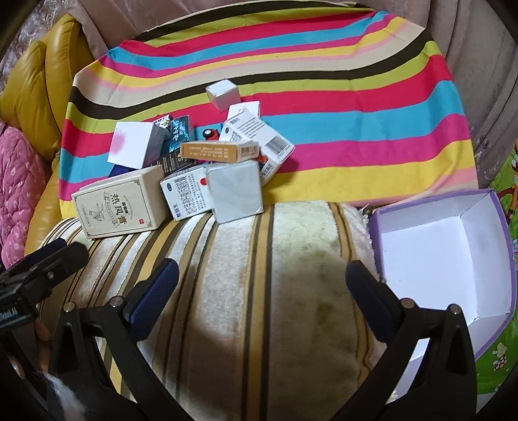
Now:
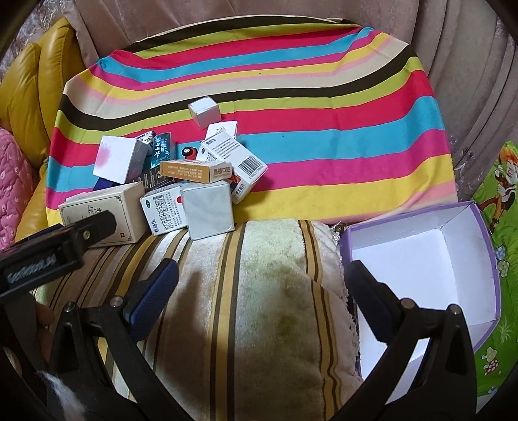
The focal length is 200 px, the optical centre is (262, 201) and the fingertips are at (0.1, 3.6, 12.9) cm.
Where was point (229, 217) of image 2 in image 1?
[258, 199]
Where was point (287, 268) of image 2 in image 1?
[322, 251]
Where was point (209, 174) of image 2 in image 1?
[237, 153]
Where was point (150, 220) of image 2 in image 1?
[171, 204]
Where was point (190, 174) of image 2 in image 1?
[215, 153]
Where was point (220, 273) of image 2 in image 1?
[251, 258]
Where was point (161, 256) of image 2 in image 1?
[184, 242]
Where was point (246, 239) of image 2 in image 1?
[277, 222]
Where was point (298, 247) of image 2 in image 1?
[331, 229]
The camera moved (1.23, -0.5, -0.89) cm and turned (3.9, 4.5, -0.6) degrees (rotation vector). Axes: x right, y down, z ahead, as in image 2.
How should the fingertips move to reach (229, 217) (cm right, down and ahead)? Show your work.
Match in image 1: (258, 199)
Lens distortion: small
Without the rotation = (258, 199) rotated by (-3.9, -4.5, 0.6) degrees = (242, 213)
Disparity in x = 242 - 229 = 13 px
Pixels from centre = 242 - 262 = -20 px
Depth = (focal length × move right - pixels from centre × move ahead) / disparity = (200 × 1.23 - (-20) × (-0.89)) / 13 = (246 - 17.8) / 13 = 228.2 / 13 = 17.6 cm
Right of the camera = (x - centre x) × depth / focal length = (229 - 262) × 17.6 / 200 = -2.9 cm
Down from the camera = (y - centre y) × depth / focal length = (217 - 201) × 17.6 / 200 = 1.4 cm
Offset = (right, down, depth) - fingertips = (-2.9, 1.4, 17.6) - (0.1, 3.6, 12.9) = (-3.0, -2.2, 4.7) cm
Is that point where the fingertips would close? no
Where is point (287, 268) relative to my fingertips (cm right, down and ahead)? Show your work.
Match in image 1: (322, 251)
Lens distortion: too large to triangulate
Depth by eye ≈ 13.7 cm
Right of the camera ≈ 1.8 cm
Down from the camera ≈ 4.8 cm
Offset = (right, down, depth) - fingertips = (1.8, 4.8, 13.7) - (0.1, 3.6, 12.9) = (1.7, 1.2, 0.8) cm
Is that point where the fingertips would close? maybe
